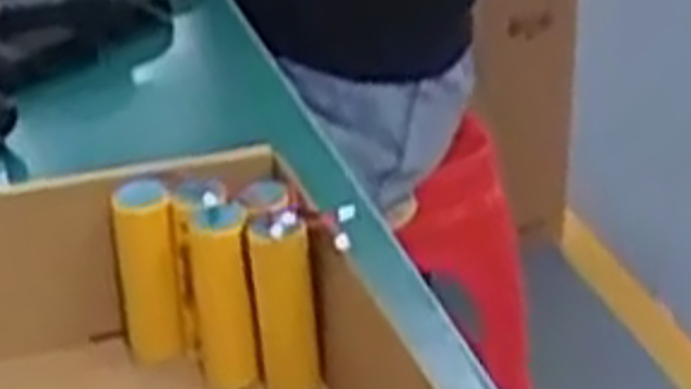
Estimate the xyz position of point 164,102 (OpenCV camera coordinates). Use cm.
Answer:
(-10.3, -5.2, 91.2)

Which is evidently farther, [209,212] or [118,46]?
[118,46]

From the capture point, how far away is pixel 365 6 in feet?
3.966

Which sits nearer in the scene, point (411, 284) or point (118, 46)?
point (411, 284)

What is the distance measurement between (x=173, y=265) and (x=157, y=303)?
17 millimetres

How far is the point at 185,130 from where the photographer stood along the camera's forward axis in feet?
3.060

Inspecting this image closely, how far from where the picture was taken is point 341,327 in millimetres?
604

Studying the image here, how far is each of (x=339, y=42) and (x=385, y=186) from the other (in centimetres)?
16.6

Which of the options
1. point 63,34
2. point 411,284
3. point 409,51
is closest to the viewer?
point 411,284

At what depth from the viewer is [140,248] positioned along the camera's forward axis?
60.5 centimetres

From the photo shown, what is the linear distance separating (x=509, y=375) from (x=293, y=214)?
1.016 metres

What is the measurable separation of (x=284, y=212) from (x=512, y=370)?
101.3cm

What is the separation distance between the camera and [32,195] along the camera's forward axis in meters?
0.603

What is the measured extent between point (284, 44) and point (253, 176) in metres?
0.575

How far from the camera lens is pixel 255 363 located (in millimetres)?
606

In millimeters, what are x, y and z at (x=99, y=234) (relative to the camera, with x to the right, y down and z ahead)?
(-95, 15, 617)

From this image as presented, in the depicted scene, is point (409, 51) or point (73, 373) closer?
point (73, 373)

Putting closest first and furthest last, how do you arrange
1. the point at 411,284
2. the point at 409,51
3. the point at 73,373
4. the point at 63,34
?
the point at 411,284
the point at 73,373
the point at 63,34
the point at 409,51

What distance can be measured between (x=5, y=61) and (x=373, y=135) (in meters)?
0.466

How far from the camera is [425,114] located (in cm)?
131.1

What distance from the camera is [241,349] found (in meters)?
0.606

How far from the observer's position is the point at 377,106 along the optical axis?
4.237ft

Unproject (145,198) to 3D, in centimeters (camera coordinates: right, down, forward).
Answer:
(-7.6, 0.1, 60.7)
